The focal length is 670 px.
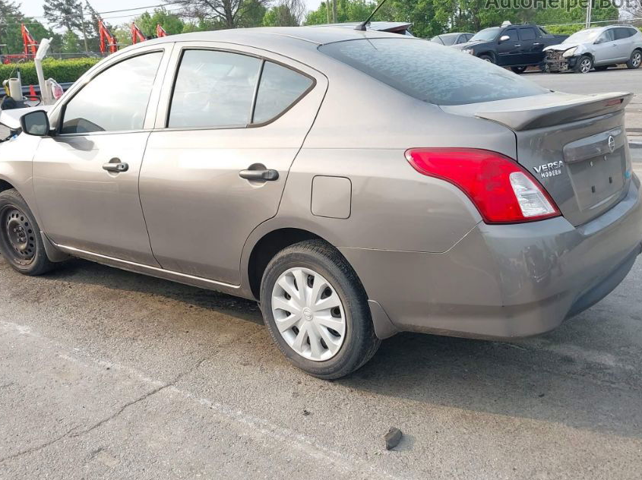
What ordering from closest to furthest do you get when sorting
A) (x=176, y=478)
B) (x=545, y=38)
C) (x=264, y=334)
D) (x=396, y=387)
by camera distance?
(x=176, y=478), (x=396, y=387), (x=264, y=334), (x=545, y=38)

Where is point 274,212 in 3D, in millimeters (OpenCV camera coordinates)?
(-225, -135, 3269)

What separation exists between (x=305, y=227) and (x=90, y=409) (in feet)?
4.41

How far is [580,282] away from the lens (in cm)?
290

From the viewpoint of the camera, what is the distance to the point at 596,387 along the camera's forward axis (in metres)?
3.16

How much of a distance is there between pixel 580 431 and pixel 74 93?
12.0 feet

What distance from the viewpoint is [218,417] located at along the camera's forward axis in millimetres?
3086

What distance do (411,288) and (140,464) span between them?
53.4 inches

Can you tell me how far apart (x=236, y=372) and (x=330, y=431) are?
766 millimetres

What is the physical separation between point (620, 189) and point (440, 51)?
1.30m

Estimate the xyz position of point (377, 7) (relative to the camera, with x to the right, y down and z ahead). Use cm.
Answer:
(40, -162, 471)

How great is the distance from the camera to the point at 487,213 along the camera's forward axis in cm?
271

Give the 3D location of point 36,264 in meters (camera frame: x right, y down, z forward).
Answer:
(-2.13, 0.19, 5.03)

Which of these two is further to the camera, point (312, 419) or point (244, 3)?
point (244, 3)

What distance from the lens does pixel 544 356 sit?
11.5 ft

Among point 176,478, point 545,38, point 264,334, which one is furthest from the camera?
point 545,38

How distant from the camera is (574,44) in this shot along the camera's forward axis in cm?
2381

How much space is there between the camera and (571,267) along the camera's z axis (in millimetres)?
2822

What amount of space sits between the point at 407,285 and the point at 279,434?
0.86 metres

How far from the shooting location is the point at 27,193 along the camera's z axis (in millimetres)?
4765

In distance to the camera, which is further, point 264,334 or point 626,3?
point 626,3

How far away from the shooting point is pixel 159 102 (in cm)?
394

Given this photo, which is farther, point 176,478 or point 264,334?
point 264,334
